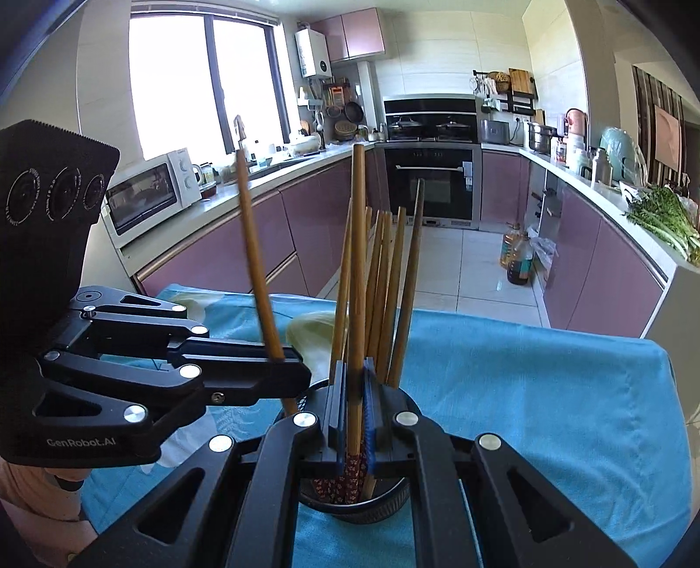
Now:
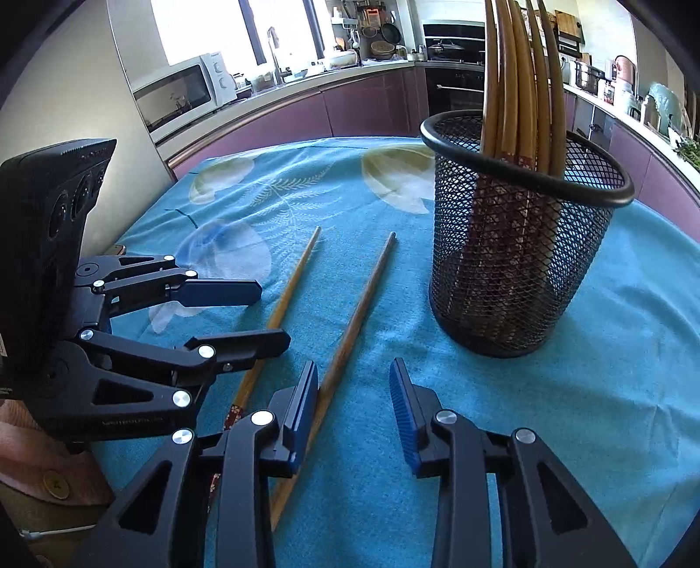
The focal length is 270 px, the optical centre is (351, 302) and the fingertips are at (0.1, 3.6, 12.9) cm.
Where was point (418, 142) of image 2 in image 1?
[333, 311]
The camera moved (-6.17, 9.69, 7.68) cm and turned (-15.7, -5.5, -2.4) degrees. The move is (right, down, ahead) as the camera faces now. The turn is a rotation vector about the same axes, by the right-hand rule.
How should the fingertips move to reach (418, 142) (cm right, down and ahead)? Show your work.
Same point in image 1: (333, 311)
Lens distortion: too large to triangulate
Estimated depth ~ 26.0 cm
Right of the camera ~ 7.6 cm
Down from the camera ~ -18.2 cm
Offset = (right, down, depth) - fingertips = (7.6, -18.2, 26.0) - (0.1, 3.6, 12.9) = (7.5, -21.8, 13.1) cm
Would the fingertips close on that exact spot? no
